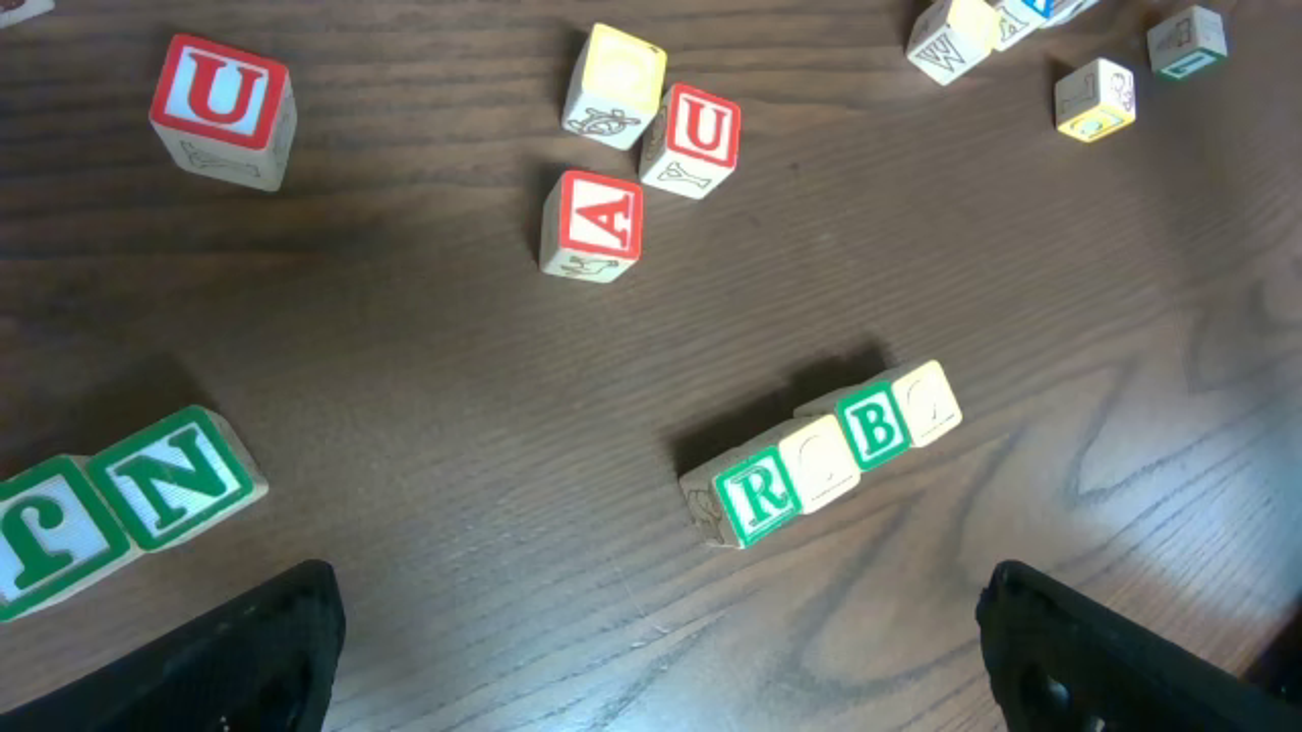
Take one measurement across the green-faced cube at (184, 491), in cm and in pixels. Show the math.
Actual span ≈ 3.0 cm
Opposite edges: (147, 430), (206, 527)
Apparent span = sqrt((206 - 147)^2 + (527 - 430)^2) = 114 px
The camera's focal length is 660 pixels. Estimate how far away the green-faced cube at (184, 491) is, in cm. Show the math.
Distance = focal length * actual span / apparent span = 660 * 3.0 / 114 = 17.4 cm
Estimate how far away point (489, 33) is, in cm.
26.2
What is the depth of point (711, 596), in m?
0.26
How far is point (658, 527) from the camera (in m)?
0.26
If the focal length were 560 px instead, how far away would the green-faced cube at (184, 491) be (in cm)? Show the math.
Distance = focal length * actual span / apparent span = 560 * 3.0 / 114 = 14.7 cm
